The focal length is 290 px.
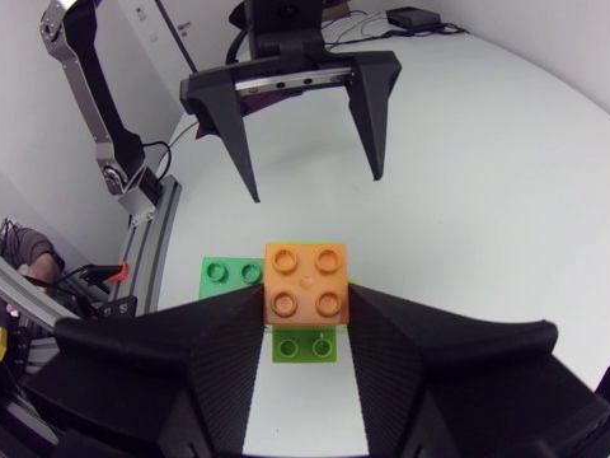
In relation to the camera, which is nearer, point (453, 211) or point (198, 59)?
point (453, 211)

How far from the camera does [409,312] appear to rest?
0.212 ft

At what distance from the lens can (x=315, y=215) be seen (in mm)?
378

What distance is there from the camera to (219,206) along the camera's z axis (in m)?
0.465

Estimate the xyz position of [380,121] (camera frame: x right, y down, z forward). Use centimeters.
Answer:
(4.7, -6.6, 16.7)

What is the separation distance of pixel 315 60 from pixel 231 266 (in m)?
0.148

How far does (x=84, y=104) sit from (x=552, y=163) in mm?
677

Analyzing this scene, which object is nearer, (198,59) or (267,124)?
(267,124)

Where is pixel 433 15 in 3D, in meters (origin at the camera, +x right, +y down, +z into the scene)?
(0.427, -0.700, 0.695)

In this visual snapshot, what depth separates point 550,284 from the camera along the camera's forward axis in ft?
0.686

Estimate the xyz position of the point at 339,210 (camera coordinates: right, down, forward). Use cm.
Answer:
(4.5, -2.4, 37.1)

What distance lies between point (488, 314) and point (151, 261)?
0.437 meters

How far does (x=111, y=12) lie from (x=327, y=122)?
2.605m

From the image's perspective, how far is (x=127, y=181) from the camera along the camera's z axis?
1.315 feet

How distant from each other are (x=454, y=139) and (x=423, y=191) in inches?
4.81

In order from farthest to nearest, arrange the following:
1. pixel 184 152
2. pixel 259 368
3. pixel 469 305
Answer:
pixel 184 152 → pixel 259 368 → pixel 469 305

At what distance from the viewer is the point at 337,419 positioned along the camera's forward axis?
216mm

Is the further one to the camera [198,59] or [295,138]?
[198,59]

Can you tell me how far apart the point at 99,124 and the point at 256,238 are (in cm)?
29.3

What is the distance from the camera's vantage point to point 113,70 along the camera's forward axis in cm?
162.9

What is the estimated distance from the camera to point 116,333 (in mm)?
41

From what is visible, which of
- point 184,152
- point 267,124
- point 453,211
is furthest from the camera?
point 184,152

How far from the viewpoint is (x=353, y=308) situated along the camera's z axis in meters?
0.097
